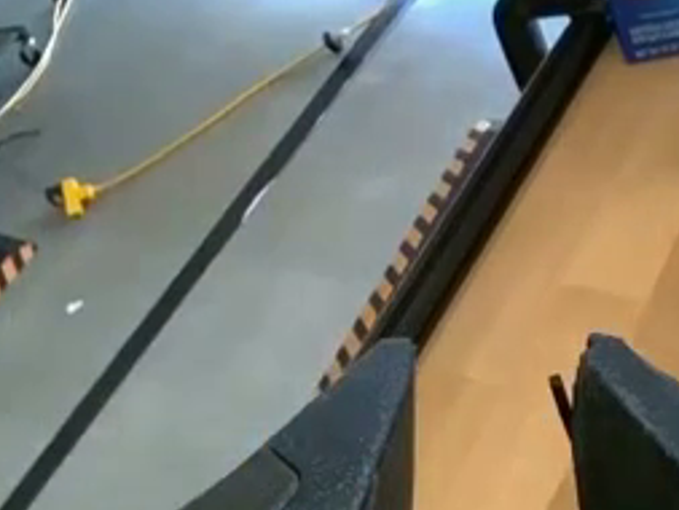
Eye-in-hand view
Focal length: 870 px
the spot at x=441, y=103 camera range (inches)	76
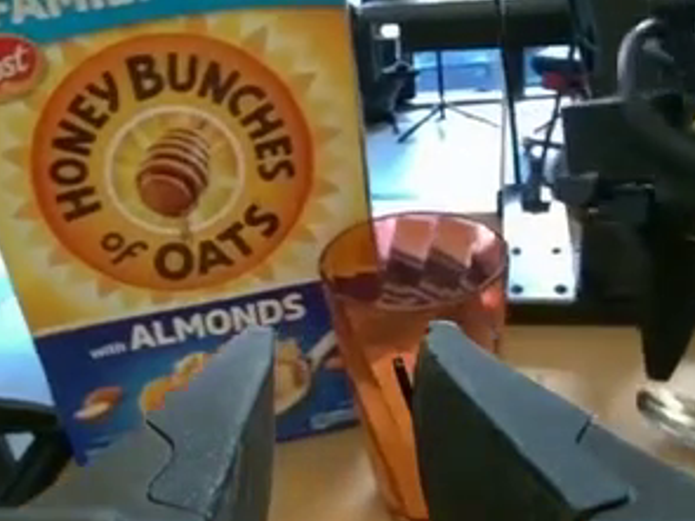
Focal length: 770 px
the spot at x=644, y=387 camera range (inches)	20
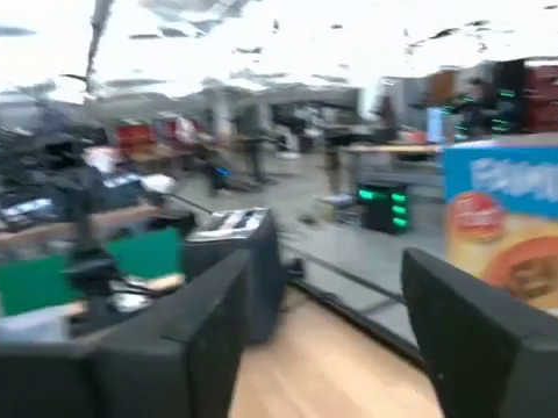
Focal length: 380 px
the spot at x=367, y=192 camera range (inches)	151
